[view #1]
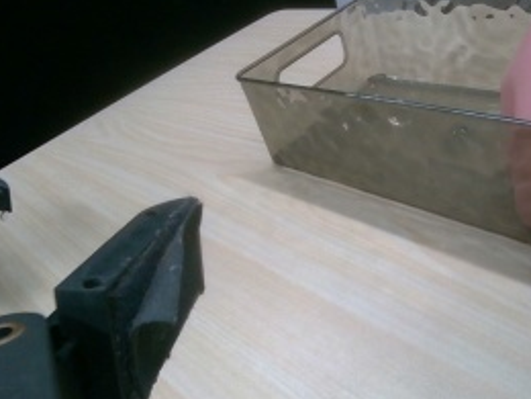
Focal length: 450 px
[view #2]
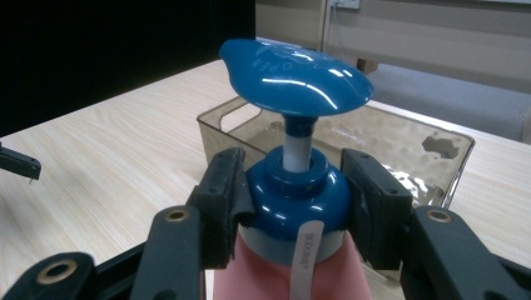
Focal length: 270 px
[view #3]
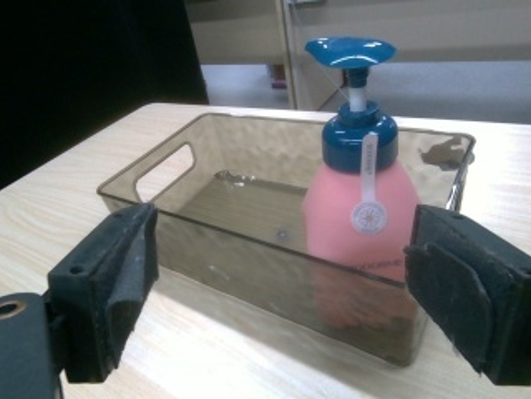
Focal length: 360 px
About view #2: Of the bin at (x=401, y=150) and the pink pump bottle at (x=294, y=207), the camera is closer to the pink pump bottle.
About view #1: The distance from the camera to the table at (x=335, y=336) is 8.6 inches.
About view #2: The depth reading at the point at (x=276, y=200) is 2.8 inches.
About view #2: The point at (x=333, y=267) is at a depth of 3.0 inches.
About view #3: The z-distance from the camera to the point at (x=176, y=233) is 10.3 inches.
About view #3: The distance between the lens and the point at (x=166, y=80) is 58.8 inches.
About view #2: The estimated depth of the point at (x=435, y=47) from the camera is 53.0 inches.
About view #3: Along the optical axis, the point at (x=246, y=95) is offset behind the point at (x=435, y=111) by 22.3 inches.
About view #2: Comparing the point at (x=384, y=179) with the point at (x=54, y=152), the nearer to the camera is the point at (x=384, y=179).
